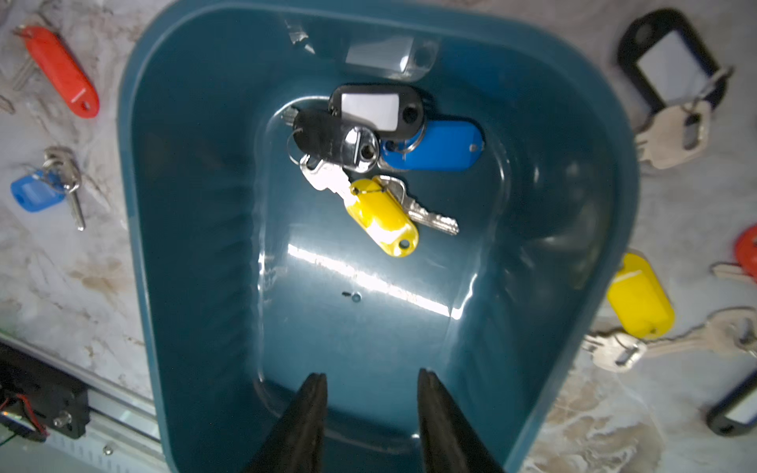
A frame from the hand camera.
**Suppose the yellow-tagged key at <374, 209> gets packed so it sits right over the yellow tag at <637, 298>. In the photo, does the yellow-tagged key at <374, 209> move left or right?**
right

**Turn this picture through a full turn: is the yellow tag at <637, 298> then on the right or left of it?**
right

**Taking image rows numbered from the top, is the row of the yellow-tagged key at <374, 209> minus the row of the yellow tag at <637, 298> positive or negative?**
negative

